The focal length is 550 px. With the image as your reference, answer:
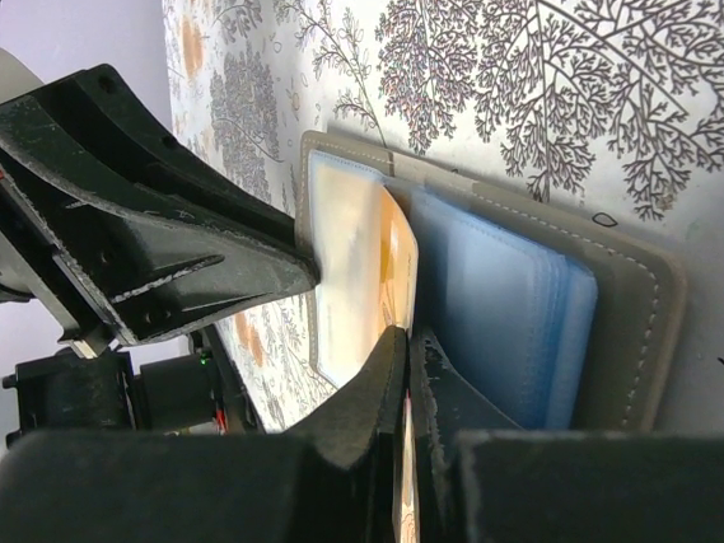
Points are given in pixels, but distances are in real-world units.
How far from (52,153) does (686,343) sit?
208 mm

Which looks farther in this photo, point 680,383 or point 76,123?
point 76,123

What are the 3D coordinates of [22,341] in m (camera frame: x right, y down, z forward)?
(-0.425, 0.088, 0.728)

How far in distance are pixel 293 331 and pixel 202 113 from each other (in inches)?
8.64

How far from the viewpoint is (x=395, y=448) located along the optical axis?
6.9cm

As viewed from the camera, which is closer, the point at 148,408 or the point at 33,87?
the point at 33,87

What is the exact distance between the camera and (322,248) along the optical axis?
210mm

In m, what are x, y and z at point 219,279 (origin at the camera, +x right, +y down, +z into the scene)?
(-0.055, 0.003, 0.220)

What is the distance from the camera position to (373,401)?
0.091 m

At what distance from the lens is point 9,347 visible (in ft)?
2.378

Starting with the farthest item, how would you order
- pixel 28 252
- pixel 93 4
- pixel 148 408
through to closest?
pixel 93 4
pixel 148 408
pixel 28 252

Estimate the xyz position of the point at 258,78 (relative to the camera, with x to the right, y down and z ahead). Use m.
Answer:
(-0.052, -0.099, 0.286)

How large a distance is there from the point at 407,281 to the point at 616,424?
0.061 metres

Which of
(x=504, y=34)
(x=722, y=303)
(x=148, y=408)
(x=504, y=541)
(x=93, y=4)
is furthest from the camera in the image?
(x=93, y=4)

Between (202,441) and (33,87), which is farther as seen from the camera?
(33,87)

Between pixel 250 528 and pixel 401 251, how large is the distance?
12.0 centimetres

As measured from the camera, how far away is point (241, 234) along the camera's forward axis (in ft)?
0.691

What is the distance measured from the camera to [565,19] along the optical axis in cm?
10.2

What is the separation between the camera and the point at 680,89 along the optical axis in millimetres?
83

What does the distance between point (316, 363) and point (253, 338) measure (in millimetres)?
149

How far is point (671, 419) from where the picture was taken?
93 millimetres

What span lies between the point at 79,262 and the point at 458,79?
159 mm

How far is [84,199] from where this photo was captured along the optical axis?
20.5 cm
